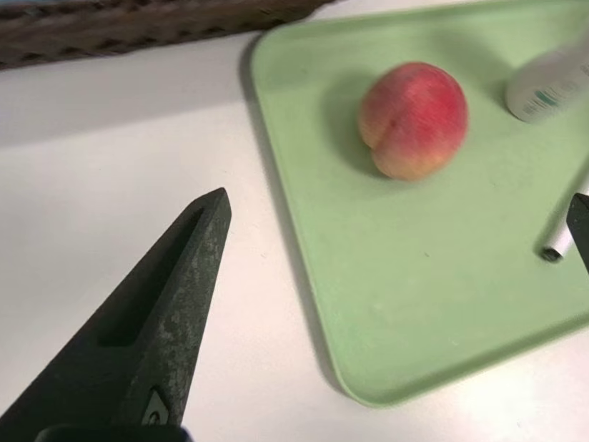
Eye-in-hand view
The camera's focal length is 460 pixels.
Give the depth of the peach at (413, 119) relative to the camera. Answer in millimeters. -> 268 millimeters
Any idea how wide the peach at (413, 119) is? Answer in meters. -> 0.068 meters
